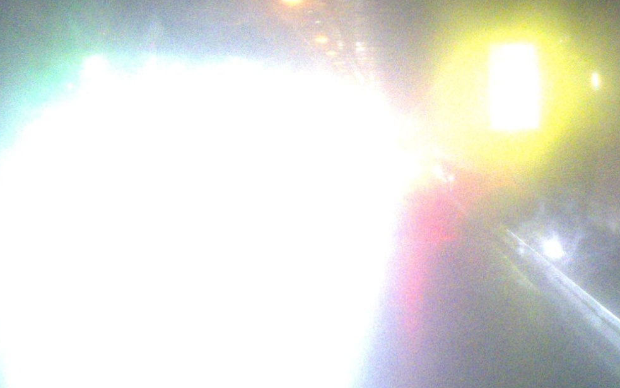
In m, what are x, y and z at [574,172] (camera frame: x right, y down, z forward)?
(9.05, -0.73, 73.78)

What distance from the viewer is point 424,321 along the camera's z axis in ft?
243

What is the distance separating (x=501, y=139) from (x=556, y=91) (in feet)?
8.23

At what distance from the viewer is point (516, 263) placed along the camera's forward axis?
7398 centimetres

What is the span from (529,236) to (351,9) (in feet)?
32.2

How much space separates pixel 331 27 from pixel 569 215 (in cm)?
1039

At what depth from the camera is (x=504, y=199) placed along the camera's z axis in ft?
243

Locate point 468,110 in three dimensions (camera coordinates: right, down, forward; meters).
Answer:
(5.42, -2.85, 74.08)

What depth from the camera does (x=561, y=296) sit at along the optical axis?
73.8 metres

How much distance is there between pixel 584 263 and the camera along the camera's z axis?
7368 cm

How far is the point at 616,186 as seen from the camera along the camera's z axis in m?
73.6

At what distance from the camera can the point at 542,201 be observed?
7394 cm

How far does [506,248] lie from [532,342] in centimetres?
335

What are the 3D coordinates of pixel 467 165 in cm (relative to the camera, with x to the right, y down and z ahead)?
(541, -98, 7412)

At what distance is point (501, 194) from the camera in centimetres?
7408

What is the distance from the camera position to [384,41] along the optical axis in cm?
7423

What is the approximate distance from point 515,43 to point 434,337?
10376 mm

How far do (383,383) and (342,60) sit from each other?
11.0 m
